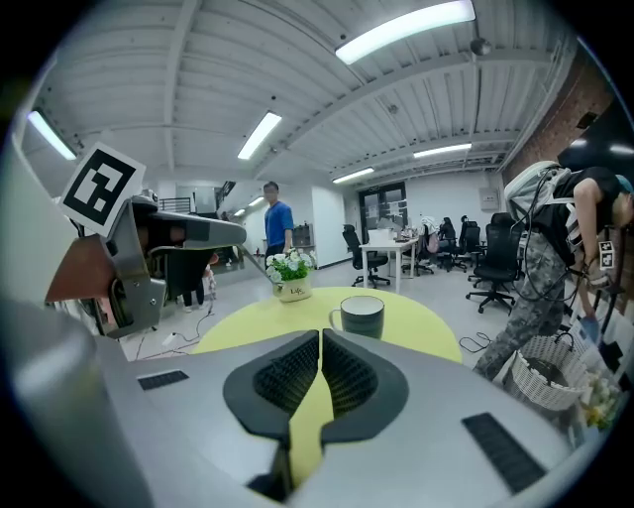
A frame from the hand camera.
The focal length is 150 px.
(1) Which has the lower depth value, pixel 394,155 or pixel 451,309? Reply in plain English.
Solution: The nearer one is pixel 451,309.
(2) Which has the lower depth value, pixel 267,143 or pixel 240,229? Reply in plain English.
Solution: The nearer one is pixel 240,229.
(3) Which has the lower depth value, pixel 299,128 or pixel 220,160? Reply in plain English.
Solution: The nearer one is pixel 299,128.
(4) Find the distance between pixel 266,181 and the camera. Reply in plain English.
Solution: 3.80 metres or so.
